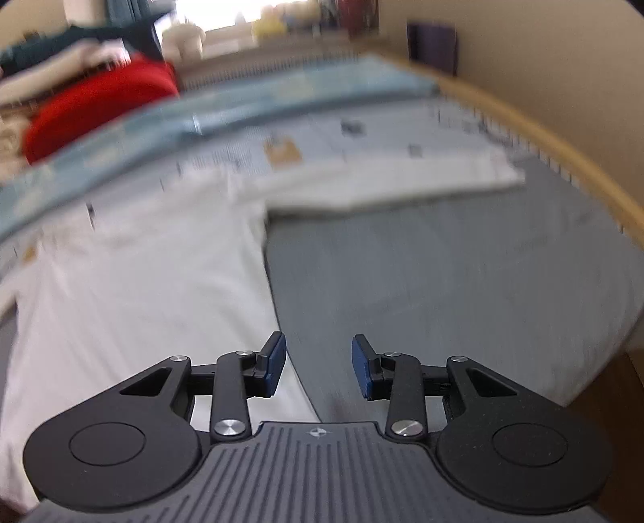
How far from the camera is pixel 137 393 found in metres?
0.070

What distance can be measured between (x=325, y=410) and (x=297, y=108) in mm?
716

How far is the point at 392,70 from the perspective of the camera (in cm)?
81.9

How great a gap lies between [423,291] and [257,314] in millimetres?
175

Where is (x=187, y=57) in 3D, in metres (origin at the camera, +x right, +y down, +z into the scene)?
(-0.598, -0.970, 1.022)

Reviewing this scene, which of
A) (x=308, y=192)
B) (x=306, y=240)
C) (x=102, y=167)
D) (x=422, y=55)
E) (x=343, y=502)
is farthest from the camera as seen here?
(x=422, y=55)

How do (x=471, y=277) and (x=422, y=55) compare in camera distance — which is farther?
(x=422, y=55)

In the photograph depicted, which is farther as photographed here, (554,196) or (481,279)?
(554,196)

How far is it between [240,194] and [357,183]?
187 millimetres

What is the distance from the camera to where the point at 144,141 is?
65.1 cm

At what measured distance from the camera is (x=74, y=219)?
50.1 cm

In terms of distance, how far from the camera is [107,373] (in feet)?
0.854

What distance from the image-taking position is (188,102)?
28.98 inches

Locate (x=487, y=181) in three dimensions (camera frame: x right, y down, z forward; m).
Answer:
(0.283, -0.150, 0.434)

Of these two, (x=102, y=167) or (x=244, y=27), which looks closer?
(x=102, y=167)

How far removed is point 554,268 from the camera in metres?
0.305

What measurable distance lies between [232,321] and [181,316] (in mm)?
63

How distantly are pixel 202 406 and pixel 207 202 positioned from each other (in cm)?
33.8

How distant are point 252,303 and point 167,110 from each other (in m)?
0.744

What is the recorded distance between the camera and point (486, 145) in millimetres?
522

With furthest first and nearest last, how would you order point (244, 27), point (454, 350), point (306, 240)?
point (244, 27)
point (306, 240)
point (454, 350)

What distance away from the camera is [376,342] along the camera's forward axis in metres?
0.273

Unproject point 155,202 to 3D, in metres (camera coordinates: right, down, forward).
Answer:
(-0.299, -0.124, 0.484)
